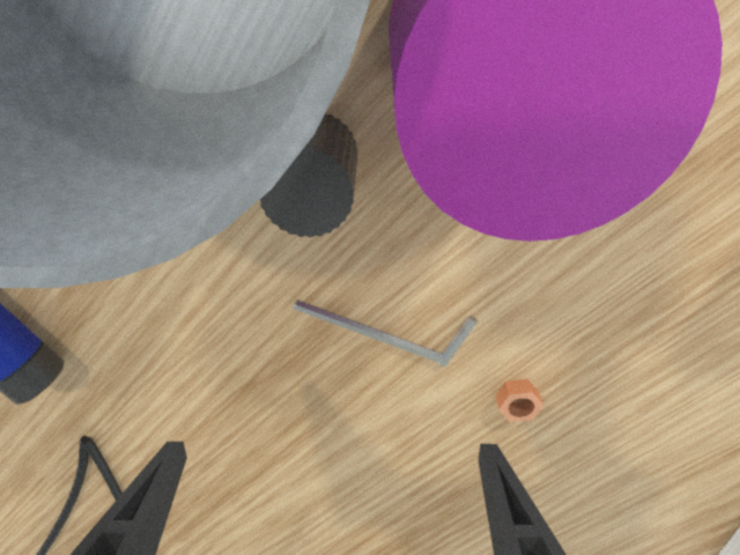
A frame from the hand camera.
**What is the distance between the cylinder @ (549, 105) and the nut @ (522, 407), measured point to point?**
13.6 centimeters

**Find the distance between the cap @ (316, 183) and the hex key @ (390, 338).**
7.0 centimeters

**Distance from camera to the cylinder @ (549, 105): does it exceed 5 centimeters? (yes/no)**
yes

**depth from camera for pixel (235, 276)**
17.1 centimeters

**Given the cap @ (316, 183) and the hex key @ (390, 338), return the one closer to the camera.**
the cap

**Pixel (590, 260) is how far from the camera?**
16.6 centimeters

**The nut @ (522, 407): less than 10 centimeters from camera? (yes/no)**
no

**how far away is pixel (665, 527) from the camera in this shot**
23.2 centimeters

